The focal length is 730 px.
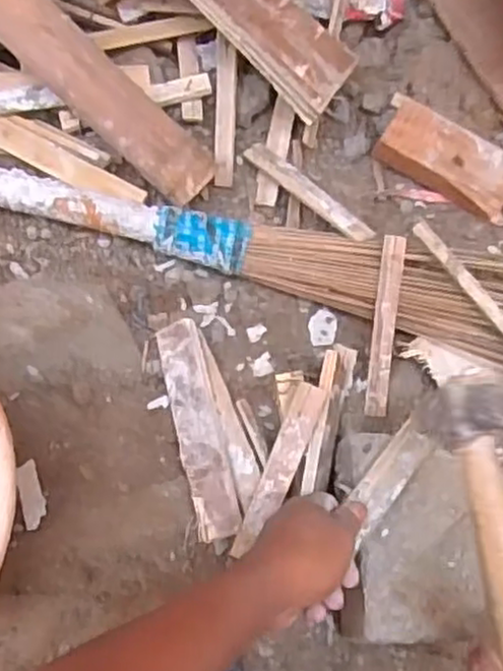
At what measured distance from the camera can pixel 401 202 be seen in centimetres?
77.8

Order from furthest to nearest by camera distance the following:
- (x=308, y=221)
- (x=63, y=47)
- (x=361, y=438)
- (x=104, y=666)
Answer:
1. (x=308, y=221)
2. (x=63, y=47)
3. (x=361, y=438)
4. (x=104, y=666)

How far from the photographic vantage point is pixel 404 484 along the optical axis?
574 mm

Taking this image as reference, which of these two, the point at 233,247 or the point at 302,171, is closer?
the point at 233,247

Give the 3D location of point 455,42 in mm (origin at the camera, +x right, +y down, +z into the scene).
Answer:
(215, -308, 822)

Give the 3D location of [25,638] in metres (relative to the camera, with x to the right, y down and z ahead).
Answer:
(-0.196, 0.264, 0.600)

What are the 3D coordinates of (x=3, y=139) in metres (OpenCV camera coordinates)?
(-0.248, -0.194, 0.735)

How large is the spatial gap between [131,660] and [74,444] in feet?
1.05

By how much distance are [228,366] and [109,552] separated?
204mm

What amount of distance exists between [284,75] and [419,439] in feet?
1.22

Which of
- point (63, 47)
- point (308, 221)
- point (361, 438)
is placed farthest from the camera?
point (308, 221)

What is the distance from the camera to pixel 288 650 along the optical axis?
63.4 cm

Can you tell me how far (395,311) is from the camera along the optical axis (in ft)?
2.25

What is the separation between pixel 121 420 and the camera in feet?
2.16

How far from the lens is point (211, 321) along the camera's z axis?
2.329 ft

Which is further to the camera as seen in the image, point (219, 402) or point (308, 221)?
point (308, 221)

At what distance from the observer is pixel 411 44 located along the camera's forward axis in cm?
83.3

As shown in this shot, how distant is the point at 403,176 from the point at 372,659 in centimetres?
48.0

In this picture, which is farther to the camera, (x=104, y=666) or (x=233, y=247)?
(x=233, y=247)

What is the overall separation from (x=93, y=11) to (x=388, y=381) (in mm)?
475

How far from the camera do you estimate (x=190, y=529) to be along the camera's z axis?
2.066ft

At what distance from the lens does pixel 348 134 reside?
0.79 m

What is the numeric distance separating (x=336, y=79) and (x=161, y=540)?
1.545ft
